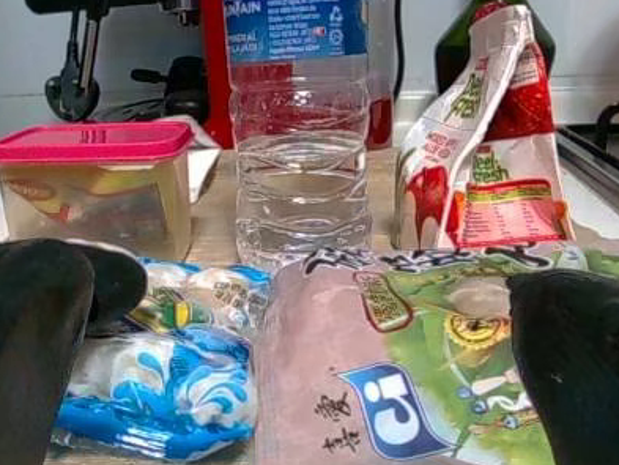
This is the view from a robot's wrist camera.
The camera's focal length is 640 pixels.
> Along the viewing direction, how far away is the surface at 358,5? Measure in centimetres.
25.6 centimetres.
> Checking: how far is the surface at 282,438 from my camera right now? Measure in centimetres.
16.5 centimetres.
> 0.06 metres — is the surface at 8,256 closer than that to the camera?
No.
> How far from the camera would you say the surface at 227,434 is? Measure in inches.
6.6 inches.
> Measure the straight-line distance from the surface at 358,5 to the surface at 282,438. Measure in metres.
0.173 metres.
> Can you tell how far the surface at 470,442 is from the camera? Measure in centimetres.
15.3 centimetres.
